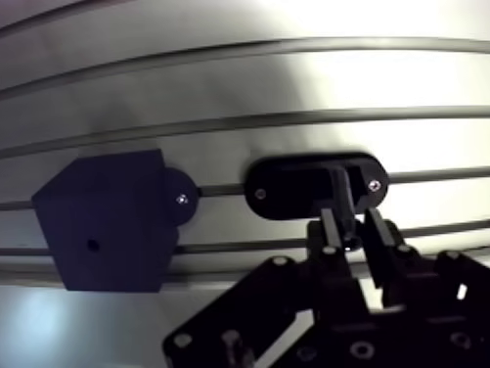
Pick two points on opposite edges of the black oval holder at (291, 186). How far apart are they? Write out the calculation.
Physical span ≈ 9.0 cm
Opposite edges: (254, 162), (371, 207)
Apparent span = √((371 - 254)² + (207 - 162)²) = 125 px
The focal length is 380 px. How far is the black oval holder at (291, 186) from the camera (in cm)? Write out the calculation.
Distance from the camera = focal length · physical span / apparent span = 380 · 9.0 / 125 = 27.4 cm
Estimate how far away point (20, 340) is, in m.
0.339
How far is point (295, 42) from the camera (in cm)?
24.0
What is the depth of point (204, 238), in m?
0.292
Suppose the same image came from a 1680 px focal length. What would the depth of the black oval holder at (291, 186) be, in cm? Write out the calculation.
Distance from the camera = focal length · physical span / apparent span = 1680 · 9.0 / 125 = 121.0 cm
